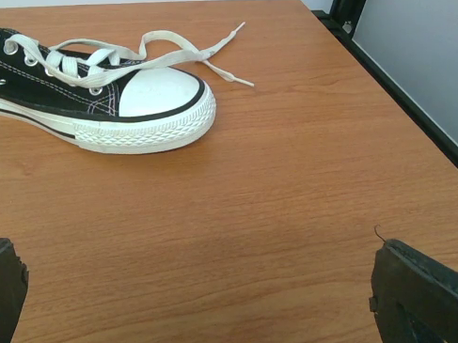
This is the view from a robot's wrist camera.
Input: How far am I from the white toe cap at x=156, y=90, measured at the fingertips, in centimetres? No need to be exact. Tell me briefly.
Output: The white toe cap at x=156, y=90 sits 16 cm from the gripper's fingertips.
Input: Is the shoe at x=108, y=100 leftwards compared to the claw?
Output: yep
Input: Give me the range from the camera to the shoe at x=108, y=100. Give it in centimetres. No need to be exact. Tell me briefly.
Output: In camera coordinates, the shoe at x=108, y=100 has a depth of 24 cm.
